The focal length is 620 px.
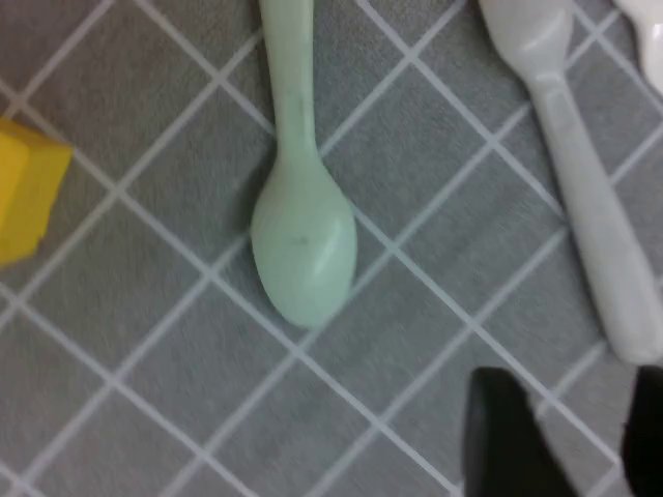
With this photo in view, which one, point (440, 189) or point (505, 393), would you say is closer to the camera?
point (505, 393)

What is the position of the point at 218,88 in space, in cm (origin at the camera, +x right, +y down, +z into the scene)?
(-3.5, -5.4, 20.1)

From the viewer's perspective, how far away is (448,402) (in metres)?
0.221

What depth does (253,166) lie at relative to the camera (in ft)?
0.672

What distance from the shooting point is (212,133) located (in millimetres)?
203

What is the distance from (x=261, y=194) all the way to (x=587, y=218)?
109 mm

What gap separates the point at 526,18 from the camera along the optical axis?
0.657 ft

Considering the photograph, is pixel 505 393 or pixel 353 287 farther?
pixel 353 287

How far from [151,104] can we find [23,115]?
0.131ft

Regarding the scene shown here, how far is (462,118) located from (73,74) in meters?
0.126

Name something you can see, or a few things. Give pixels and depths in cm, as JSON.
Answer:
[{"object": "spoon bowl", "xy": [303, 250], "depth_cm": 19.4}]

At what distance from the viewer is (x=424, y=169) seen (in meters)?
0.210

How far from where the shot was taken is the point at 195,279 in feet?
0.676

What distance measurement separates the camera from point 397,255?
21.3cm

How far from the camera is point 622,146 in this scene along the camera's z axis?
21.5 centimetres

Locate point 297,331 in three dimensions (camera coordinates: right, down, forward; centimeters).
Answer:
(-1.0, 2.6, 21.4)
